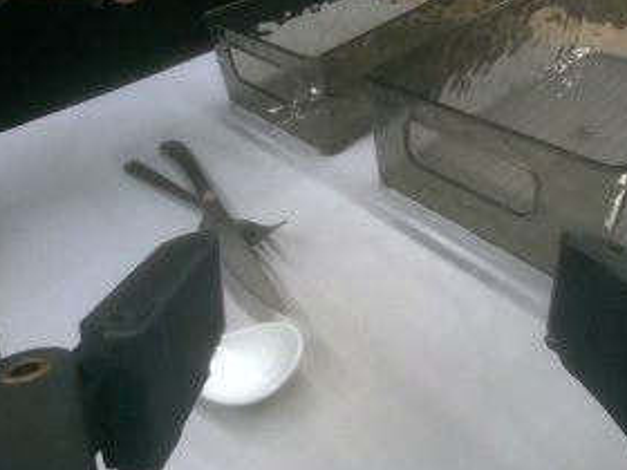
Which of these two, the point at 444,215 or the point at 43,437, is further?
the point at 444,215

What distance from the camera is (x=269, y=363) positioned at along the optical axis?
0.714ft

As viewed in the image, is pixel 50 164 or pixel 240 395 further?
pixel 50 164

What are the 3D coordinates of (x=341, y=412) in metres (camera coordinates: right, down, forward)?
(0.013, 0.077, 0.211)

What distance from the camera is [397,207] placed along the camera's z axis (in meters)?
0.303

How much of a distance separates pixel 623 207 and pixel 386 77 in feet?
0.489

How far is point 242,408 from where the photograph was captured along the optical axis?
0.221 meters

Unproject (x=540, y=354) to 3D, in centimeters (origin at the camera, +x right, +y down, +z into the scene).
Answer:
(10.2, 5.4, 21.3)

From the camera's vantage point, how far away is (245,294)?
27.1 cm

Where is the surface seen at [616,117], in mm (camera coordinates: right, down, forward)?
(214, -83, 328)

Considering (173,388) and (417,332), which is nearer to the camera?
(173,388)

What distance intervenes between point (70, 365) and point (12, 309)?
27.4 cm

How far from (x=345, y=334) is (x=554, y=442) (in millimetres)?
101

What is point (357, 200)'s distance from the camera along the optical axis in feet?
1.031

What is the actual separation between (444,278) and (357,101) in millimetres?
155

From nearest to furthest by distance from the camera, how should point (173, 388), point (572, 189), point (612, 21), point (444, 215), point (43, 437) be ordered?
point (43, 437) → point (173, 388) → point (572, 189) → point (444, 215) → point (612, 21)

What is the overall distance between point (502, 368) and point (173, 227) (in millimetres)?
220

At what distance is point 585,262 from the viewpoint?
0.085m

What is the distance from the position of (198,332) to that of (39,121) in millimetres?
479

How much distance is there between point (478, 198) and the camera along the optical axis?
250 mm

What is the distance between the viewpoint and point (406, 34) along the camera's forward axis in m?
0.348

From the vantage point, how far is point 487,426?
0.639 feet

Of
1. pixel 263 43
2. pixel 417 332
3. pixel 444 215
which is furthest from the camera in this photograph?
pixel 263 43
